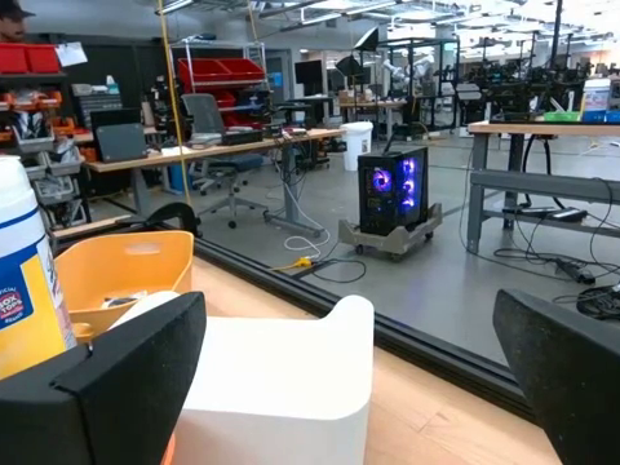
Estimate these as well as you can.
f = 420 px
### depth from camera for point [84, 72]
(in feet) Round it.
11 feet

### How far is point [494, 27] beyond point [162, 397] as seen from the camera? (in feet) Round it.
14 feet

### Can you tell me whether point [439, 45] or point [194, 258] is closer to the camera?
point [194, 258]

### Which is farther out, point [446, 120] or point [98, 389]?
point [446, 120]

### Can you estimate how far point [194, 258] is from point [439, 45]? (in feet) Round it.
16 feet

